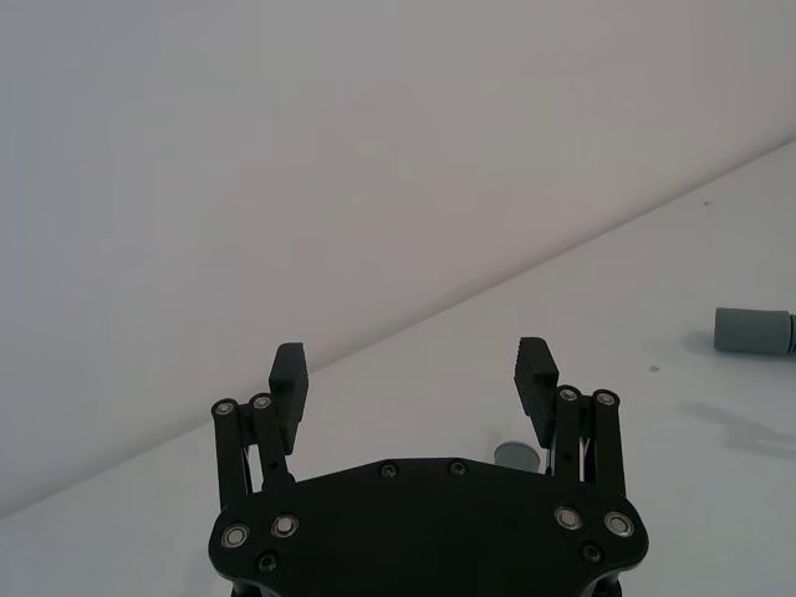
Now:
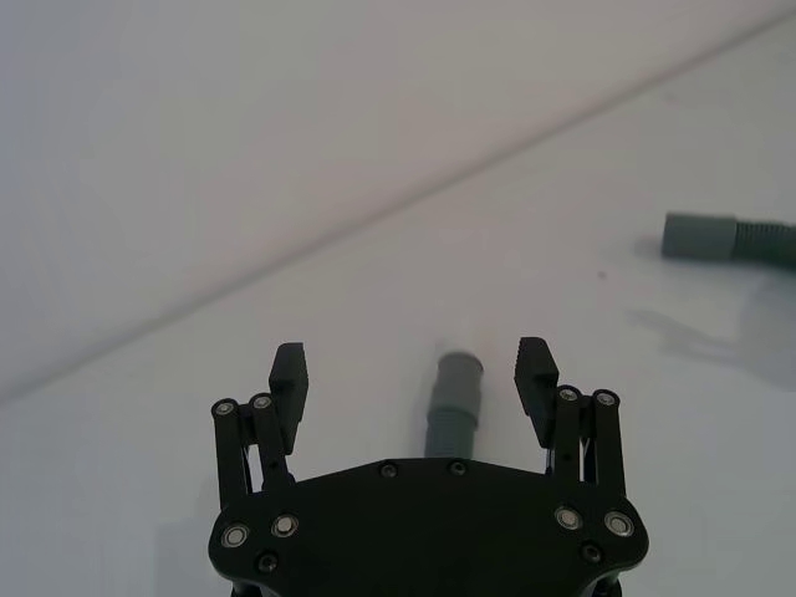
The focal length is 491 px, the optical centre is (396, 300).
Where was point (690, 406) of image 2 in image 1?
[763, 507]
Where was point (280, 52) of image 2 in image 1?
[346, 171]
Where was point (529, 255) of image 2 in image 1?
[578, 350]
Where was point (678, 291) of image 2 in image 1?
[735, 386]
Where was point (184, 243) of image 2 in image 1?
[252, 335]
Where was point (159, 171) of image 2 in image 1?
[237, 271]
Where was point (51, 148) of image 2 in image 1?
[152, 252]
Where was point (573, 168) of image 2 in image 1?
[617, 268]
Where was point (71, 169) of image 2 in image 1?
[165, 269]
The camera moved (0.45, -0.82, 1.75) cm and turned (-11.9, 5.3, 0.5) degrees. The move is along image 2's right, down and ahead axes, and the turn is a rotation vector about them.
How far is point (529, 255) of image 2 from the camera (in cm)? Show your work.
In image 1: (578, 350)
Lens distortion: small
With the camera's turn undone = (578, 350) rotated by (11.9, -5.3, -0.5) degrees = (528, 246)
Parallax in y = 246 - 255 = -9 px, too small to triangulate
Depth by eye ≈ 35.6 cm
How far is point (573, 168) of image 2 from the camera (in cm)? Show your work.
In image 1: (617, 268)
Lens distortion: small
With the camera's turn undone = (617, 268) rotated by (11.9, -5.3, -0.5) degrees = (570, 164)
Parallax in y = 164 - 168 = -4 px, too small to triangulate
Depth by eye ≈ 43.6 cm
